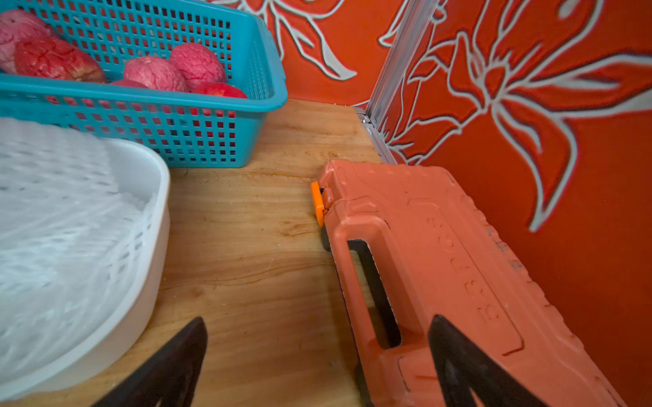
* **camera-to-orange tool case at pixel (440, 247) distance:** 22cm
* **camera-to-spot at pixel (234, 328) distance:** 18cm
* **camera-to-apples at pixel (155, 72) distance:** 27cm
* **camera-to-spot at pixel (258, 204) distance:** 27cm
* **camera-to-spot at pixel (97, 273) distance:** 14cm
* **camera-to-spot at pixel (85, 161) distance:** 14cm
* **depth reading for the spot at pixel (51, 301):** 12cm
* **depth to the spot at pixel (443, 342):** 9cm
